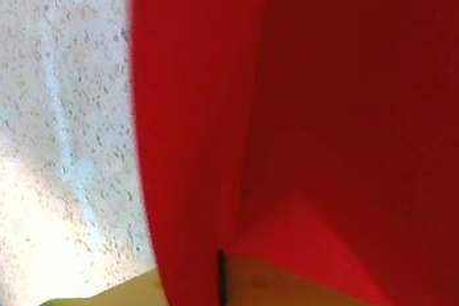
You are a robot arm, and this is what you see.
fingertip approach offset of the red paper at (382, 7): 0.013 metres
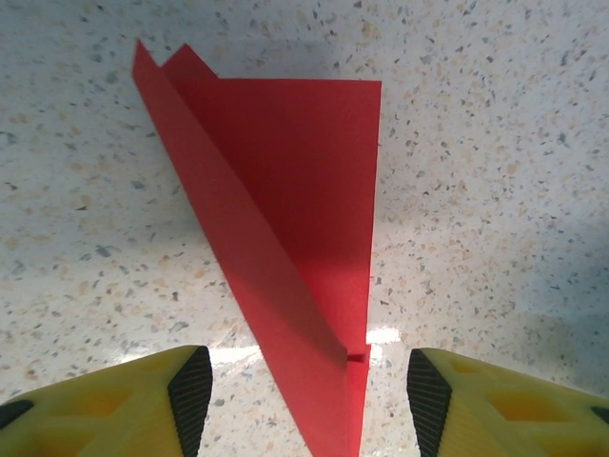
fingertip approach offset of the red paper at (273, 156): 0.054 metres
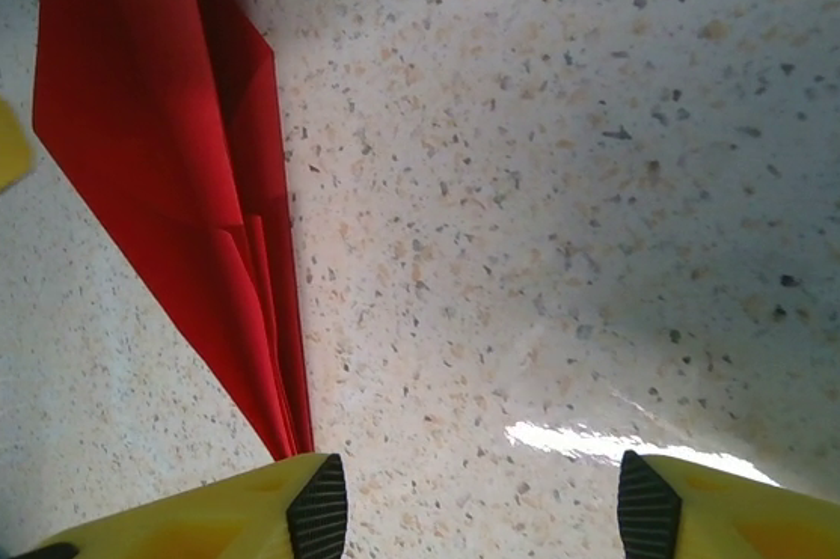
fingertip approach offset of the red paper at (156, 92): 0.111 metres
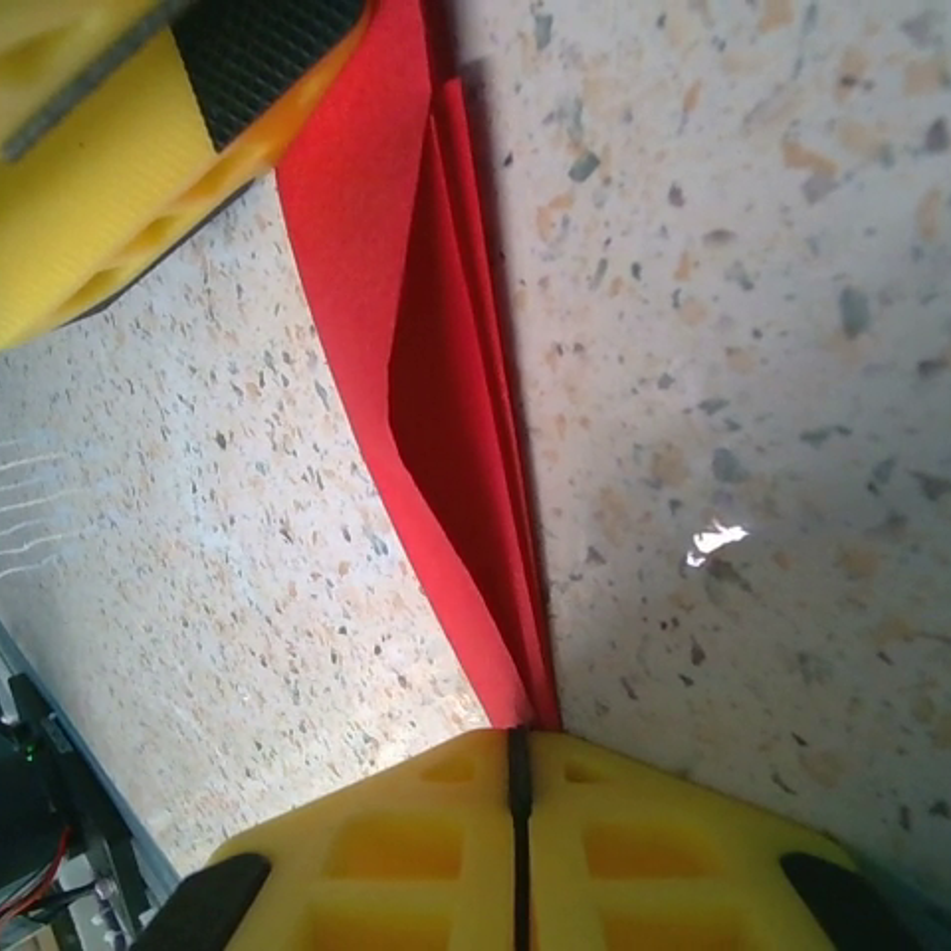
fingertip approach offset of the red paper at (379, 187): 0.019 metres
